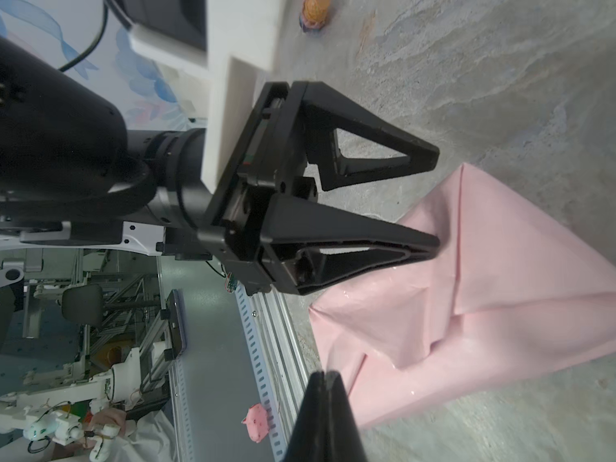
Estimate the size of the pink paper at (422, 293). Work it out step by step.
Physical size: about 14.2 cm
Opposite edges: (312, 328), (585, 244)
Apparent size = sqrt((585 - 312)^2 + (328 - 244)^2) = 286 px
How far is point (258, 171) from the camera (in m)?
0.123
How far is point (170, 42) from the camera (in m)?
0.083
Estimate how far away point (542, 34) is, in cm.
21.3
